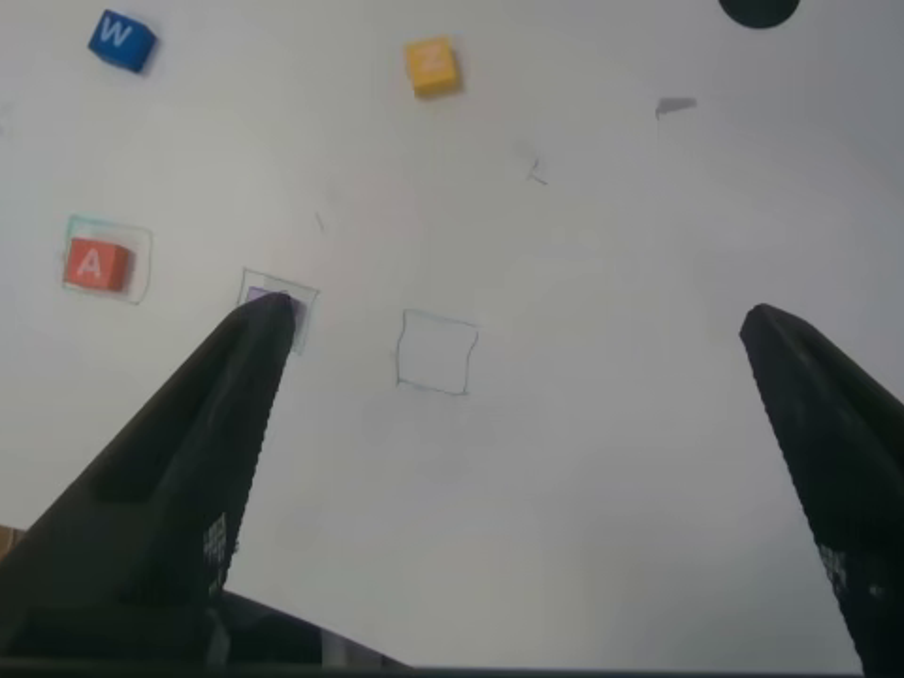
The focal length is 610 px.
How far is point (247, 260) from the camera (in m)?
0.41
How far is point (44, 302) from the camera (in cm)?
40.5
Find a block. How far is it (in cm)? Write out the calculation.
Position in the image: (95, 264)
Edge pixels: (93, 289), (100, 241)
Size in the image = √((100 - 93)² + (289 - 241)²) = 49 px
Actual size ≈ 3.2 cm
Depth = focal length × actual size / size in the image = 610 × 3.2 / 49 = 39.8 cm
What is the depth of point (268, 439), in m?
0.40
